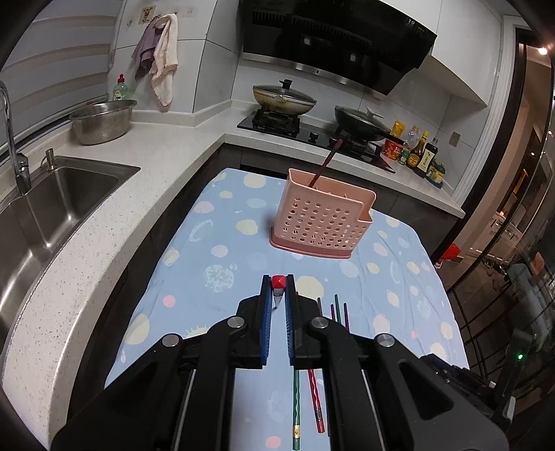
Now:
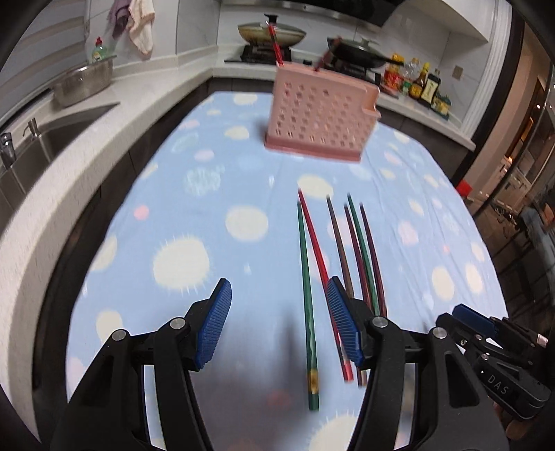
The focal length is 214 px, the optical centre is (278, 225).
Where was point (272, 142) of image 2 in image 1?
[277, 240]
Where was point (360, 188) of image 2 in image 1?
[346, 286]
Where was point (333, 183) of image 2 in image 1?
[324, 282]
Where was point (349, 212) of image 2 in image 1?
[334, 311]
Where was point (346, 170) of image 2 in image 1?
[337, 268]
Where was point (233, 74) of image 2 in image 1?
[244, 143]
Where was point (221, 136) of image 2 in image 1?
[233, 228]
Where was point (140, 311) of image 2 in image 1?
hidden
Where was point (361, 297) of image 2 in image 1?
hidden
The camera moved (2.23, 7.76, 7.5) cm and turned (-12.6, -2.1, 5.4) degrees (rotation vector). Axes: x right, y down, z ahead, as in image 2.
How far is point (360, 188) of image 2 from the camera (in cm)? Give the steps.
Same point in image 1: (346, 286)
Lens distortion: too large to triangulate
Depth ≈ 32.1 cm
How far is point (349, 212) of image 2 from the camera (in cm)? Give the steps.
Same point in image 1: (334, 311)
Lens distortion: too large to triangulate
Depth ≈ 27.8 cm
